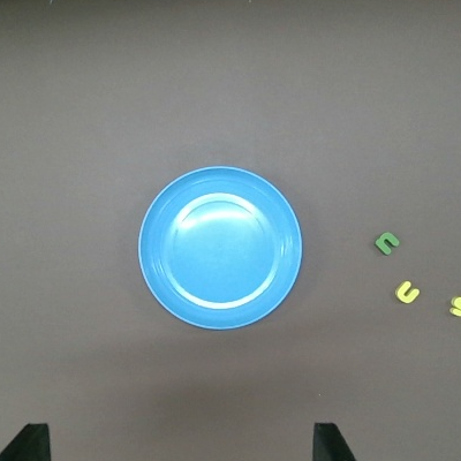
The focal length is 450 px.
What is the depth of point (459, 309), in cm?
56.2
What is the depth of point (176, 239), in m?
0.56
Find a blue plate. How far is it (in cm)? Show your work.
Location: (221, 239)
Edges: (220, 166), (220, 329)
Span in the image = 329 - 166 = 163 px
Physical span ≈ 19.8 cm
Depth = focal length * physical span / span in the image = 450 * 19.8 / 163 = 54.7 cm
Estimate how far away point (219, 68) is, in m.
0.55
